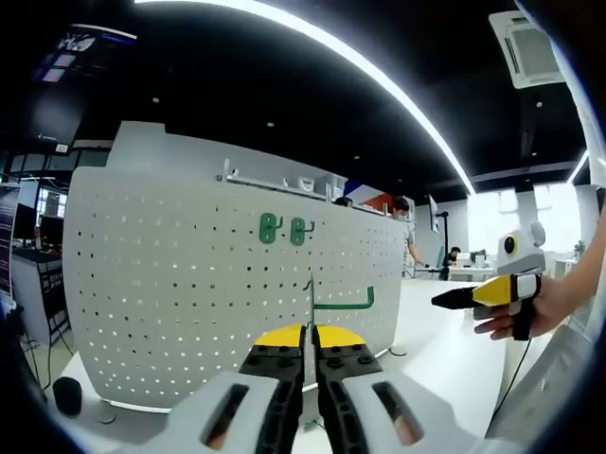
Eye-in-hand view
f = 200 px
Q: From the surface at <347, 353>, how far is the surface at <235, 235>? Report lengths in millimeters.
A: ~225 mm
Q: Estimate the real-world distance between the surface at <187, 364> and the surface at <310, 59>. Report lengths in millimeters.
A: ~2273 mm
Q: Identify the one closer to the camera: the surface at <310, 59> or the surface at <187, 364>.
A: The surface at <187, 364>
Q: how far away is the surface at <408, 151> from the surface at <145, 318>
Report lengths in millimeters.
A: ~3794 mm
